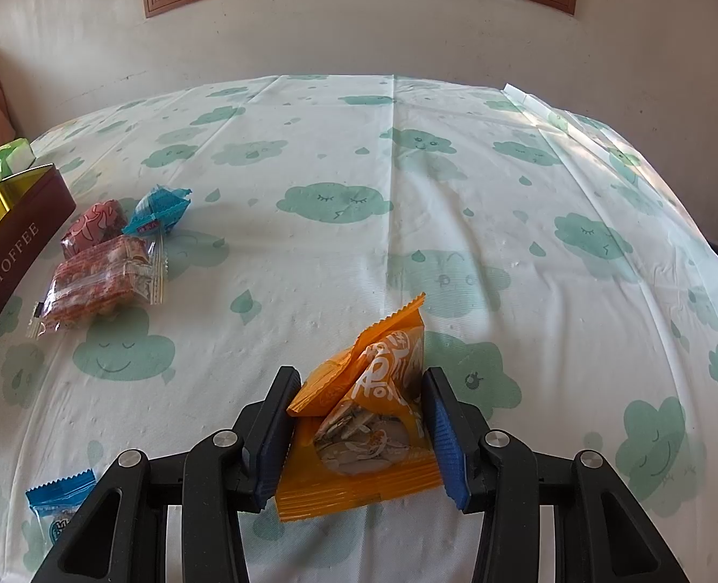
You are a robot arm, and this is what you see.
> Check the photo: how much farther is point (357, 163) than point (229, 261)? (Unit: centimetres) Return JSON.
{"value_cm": 6.7}
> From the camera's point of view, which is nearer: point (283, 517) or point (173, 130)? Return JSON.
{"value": "point (283, 517)"}
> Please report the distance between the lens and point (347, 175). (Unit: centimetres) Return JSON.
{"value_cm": 23.1}
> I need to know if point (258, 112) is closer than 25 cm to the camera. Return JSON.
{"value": false}
